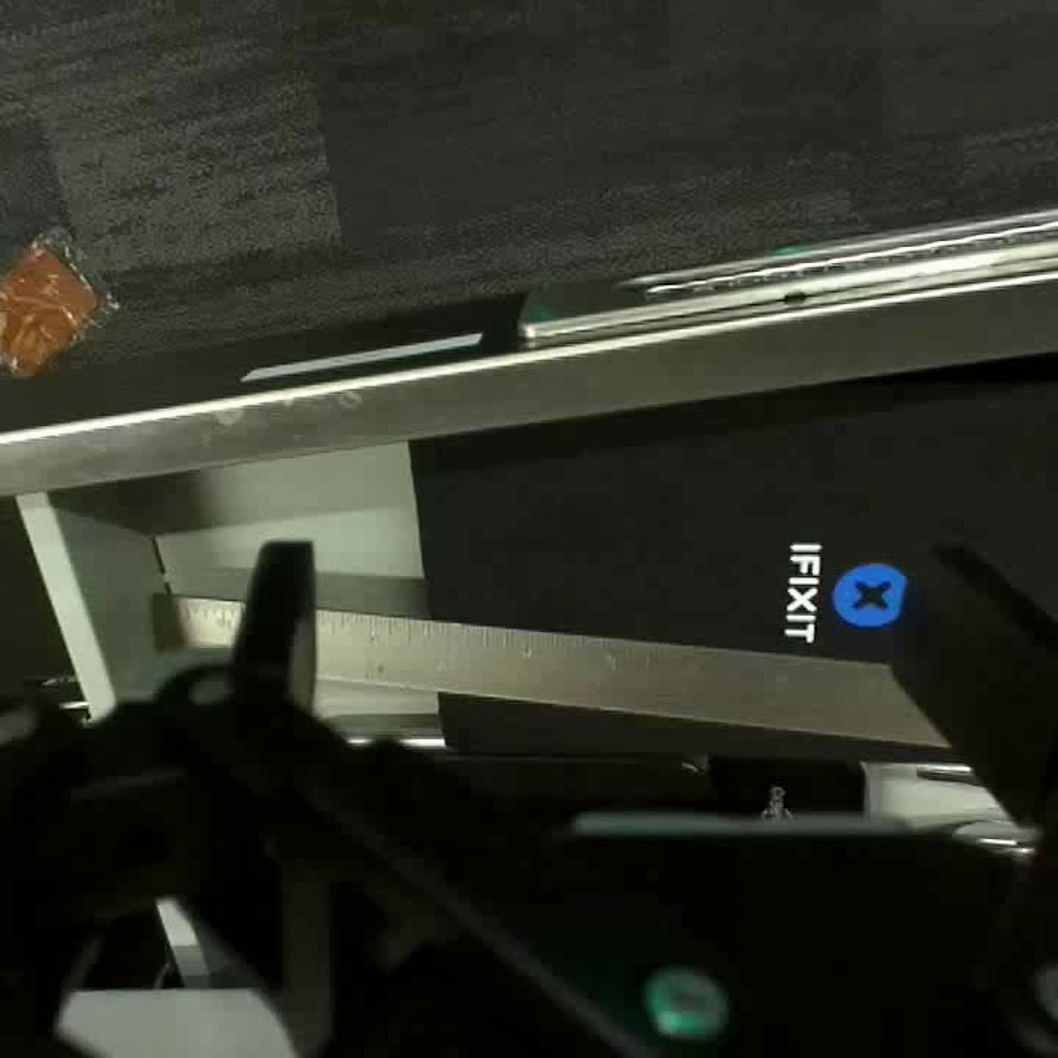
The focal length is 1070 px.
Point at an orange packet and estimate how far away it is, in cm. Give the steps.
Position in the image: (40, 310)
Edges: (6, 268), (75, 344)
Size in pixels = √((75 - 6)² + (344 - 268)²) = 103 px
Real size ≈ 10.5 cm
Depth = focal length · real size / size in pixels = 1070 · 10.5 / 103 = 109.1 cm
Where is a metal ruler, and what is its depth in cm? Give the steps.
Position in the image: (589, 667)
Edges: (628, 713), (635, 641)
Size in pixels = √((635 - 628)² + (713 - 641)²) = 72 px
Real size ≈ 2.4 cm
Depth = focal length · real size / size in pixels = 1070 · 2.4 / 72 = 35.7 cm
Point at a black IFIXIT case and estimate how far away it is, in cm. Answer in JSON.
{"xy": [647, 498], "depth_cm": 31.6}
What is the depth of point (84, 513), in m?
0.362
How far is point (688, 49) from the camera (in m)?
0.925
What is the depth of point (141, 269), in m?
1.101
